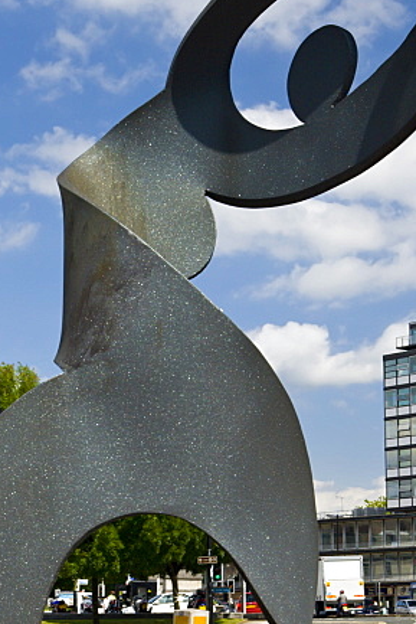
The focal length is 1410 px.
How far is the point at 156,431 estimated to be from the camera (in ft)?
18.6

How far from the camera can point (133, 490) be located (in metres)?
5.63

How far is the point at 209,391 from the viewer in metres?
5.75

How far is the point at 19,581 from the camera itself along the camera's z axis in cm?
545

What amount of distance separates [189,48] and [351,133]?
809 mm

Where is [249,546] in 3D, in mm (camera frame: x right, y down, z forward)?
(169, 950, 5644)

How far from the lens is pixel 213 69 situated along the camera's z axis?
622 cm

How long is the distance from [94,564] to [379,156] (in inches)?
1643

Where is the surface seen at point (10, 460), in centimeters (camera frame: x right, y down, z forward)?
(-78, 59, 555)

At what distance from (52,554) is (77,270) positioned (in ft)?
4.05

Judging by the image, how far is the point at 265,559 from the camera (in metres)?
5.66

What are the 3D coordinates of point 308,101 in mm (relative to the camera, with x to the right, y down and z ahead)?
(435, -903, 6134)

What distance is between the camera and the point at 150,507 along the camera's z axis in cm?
564

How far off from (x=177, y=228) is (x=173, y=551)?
5030cm

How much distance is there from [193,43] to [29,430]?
1.84m

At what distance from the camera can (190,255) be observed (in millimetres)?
6149

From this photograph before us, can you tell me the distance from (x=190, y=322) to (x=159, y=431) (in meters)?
0.48

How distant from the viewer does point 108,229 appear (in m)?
5.88
